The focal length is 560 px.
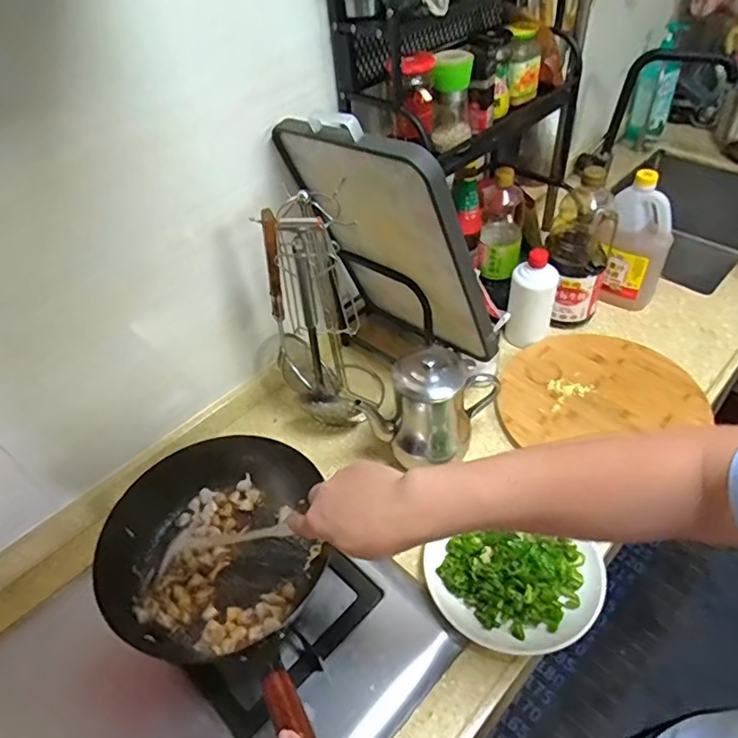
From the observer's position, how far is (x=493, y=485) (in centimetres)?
43.1

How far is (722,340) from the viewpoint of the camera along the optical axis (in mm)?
999

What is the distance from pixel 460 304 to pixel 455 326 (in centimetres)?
6.7

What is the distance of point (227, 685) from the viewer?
66.3 centimetres

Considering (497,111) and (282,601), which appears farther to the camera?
(497,111)

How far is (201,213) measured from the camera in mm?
813

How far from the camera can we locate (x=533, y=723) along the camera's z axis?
126.4 cm

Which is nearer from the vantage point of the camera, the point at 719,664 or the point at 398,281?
the point at 398,281

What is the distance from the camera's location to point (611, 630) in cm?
137.7

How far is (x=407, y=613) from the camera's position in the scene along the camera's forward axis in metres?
0.706

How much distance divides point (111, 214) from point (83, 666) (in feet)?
1.958

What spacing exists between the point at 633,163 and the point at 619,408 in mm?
875

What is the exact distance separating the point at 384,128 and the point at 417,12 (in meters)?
0.212

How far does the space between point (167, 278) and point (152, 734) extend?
0.617m

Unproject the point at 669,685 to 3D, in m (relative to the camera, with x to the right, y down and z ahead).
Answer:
(0.699, 0.736, 1.297)

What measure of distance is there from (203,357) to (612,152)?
112.2 cm

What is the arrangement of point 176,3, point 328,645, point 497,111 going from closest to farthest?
point 176,3, point 328,645, point 497,111

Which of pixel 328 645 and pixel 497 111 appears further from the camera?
pixel 497 111

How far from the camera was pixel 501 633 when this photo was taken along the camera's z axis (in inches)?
26.30

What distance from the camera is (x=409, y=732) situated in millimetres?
616

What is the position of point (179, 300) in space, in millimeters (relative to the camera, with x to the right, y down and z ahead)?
(-309, -112, 911)

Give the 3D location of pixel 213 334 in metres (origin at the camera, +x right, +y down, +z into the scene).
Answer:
(-0.268, -0.059, 0.962)

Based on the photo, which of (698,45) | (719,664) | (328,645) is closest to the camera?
(328,645)
